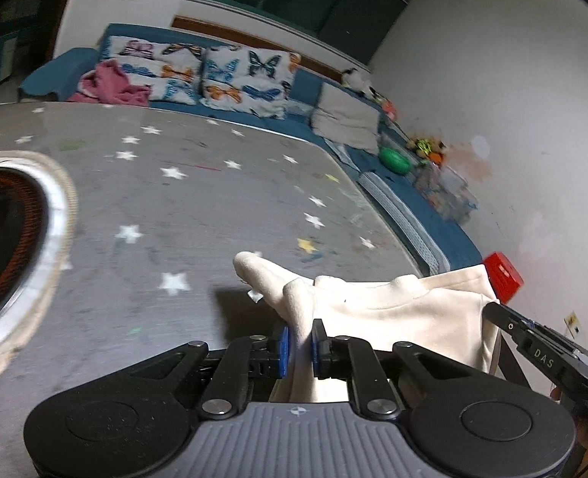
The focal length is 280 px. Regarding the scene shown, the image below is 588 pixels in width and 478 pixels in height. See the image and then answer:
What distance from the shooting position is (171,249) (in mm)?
241

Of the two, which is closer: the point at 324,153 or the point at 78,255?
the point at 78,255

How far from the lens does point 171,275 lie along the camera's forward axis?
0.222 m

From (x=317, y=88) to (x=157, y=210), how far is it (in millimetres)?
1949

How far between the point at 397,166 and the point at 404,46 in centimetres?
151.2

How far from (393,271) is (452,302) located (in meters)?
0.179

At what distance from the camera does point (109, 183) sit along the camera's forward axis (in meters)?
0.263

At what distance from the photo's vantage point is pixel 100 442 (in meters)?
0.036

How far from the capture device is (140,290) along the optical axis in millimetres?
197

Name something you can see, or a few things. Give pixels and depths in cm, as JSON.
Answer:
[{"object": "grey star-printed table", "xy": [192, 202], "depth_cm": 30.0}]

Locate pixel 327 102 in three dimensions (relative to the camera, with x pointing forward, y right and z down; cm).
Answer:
(190.3, 24.0, -100.4)

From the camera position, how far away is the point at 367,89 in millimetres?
2075

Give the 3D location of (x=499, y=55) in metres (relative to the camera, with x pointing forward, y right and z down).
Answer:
(1.449, 1.624, -1.519)

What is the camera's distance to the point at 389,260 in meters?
0.400

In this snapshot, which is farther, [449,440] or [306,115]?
[306,115]

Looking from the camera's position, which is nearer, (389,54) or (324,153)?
(324,153)

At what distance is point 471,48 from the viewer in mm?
1646
